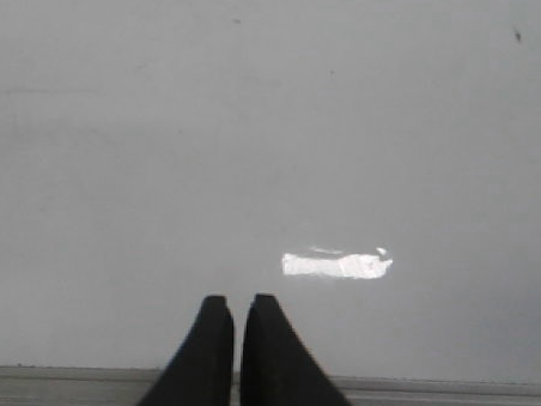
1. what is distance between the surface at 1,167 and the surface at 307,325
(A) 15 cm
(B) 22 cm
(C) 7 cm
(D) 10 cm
D
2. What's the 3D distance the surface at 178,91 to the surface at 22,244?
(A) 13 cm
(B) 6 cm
B
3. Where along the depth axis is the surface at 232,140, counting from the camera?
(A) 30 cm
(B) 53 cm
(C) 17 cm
C
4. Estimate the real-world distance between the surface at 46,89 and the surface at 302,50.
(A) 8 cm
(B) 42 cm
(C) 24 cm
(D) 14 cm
A
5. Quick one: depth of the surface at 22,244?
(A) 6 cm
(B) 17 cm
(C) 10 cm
B
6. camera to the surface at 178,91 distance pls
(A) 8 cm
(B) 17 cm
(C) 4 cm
B
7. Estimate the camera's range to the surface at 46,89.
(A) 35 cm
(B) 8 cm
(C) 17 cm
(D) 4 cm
C
